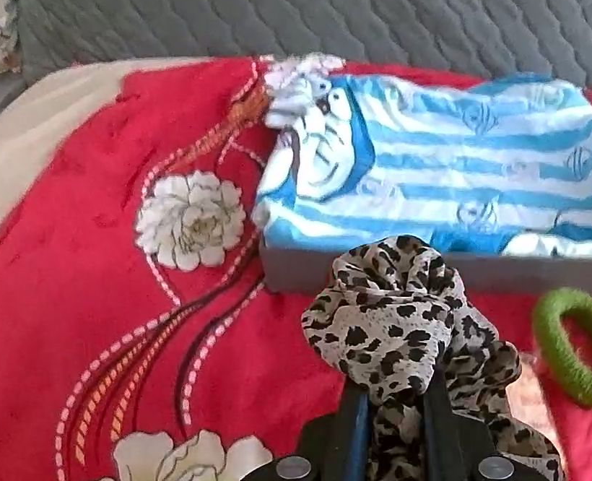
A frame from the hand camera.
### distance camera pixel 455,440
I need it in cm.
About 8.0 cm

### distance camera pixel 259,139
I need it in cm.
About 39.1 cm

### distance camera pixel 478,404
I need it in cm.
About 10.8 cm

### distance camera pixel 174,221
I need it in cm.
About 33.0 cm

### distance camera pixel 133,278
I need it in cm.
About 28.4 cm

### distance camera pixel 321,337
I need it in cm.
About 12.1 cm

### For this image, determine the depth of pixel 110,274. I need it in cm.
About 28.2 cm

